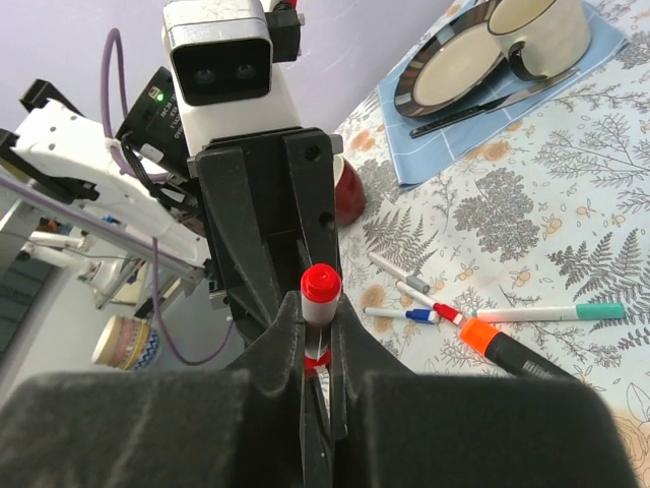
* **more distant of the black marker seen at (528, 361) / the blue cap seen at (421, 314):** blue cap
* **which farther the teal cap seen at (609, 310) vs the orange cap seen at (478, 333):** orange cap
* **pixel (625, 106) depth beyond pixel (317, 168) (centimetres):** 20.4
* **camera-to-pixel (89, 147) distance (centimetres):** 37.8
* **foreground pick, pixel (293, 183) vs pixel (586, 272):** pixel (293, 183)
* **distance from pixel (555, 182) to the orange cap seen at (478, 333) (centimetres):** 17.8
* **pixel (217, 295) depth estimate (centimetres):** 22.4
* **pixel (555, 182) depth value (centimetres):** 40.5
